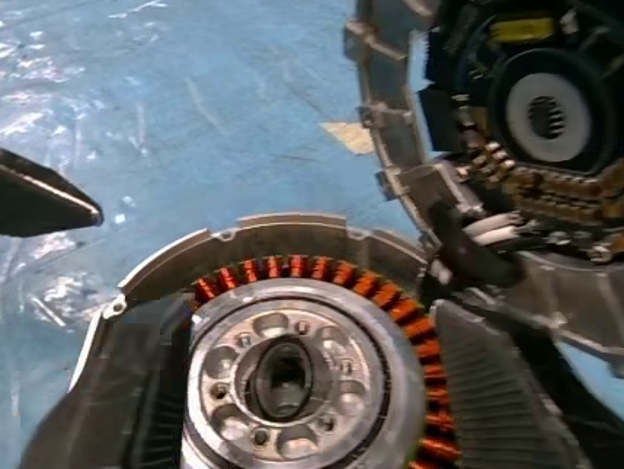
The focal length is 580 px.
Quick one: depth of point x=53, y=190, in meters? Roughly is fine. Point x=53, y=190 sits about 0.15 meters away.
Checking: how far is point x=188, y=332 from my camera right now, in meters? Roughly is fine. Around 0.10 meters.
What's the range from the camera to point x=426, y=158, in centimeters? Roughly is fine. 12 centimeters.
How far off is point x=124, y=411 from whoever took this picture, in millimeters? I'd say 65 millimeters.
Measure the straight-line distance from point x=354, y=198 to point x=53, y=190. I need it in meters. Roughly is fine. It's about 0.10 meters.
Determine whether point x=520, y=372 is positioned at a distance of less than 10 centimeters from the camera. yes
